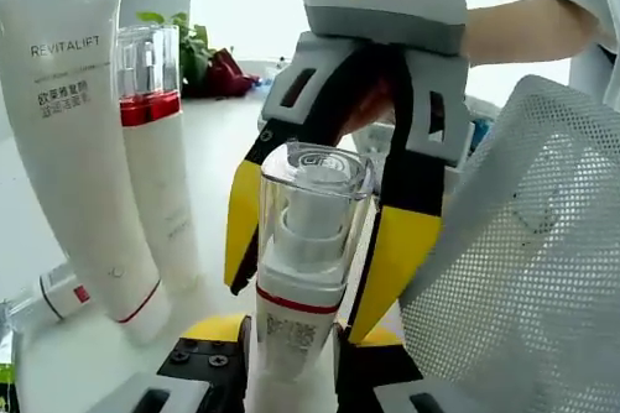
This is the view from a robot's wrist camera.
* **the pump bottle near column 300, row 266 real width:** 3 cm
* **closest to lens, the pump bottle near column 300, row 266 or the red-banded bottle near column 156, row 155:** the pump bottle
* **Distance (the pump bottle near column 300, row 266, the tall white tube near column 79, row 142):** 9 cm
